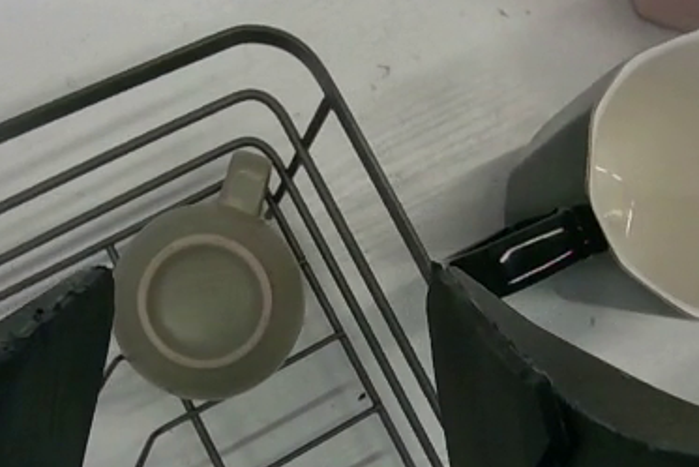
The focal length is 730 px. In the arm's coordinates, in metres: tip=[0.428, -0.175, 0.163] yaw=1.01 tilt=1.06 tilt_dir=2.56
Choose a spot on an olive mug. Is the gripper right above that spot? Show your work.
Olive mug: at (207, 304)
Where the gripper would land: (264, 327)
Error right in the picture ~ -0.017 m
Error up in the picture ~ 0.006 m
Picture right, in the arm's axes = (cos(yaw), sin(yaw)) = (cos(1.01), sin(1.01)) = (0.532, 0.847)
Picture up, in the arm's axes = (-sin(yaw), cos(yaw)) = (-0.847, 0.532)
Move = error right * picture right + error up * picture up = -0.017 * (0.532, 0.847) + 0.006 * (-0.847, 0.532) = (-0.014, -0.011) m
Goal = tip + move = (0.428, -0.175) + (-0.014, -0.011) = (0.414, -0.186) m
Distance to move = sqrt((-0.014)**2 + (-0.011)**2) = 0.018 m
Lined up (within 0.02 m)? 0.018 < 0.02, so yes
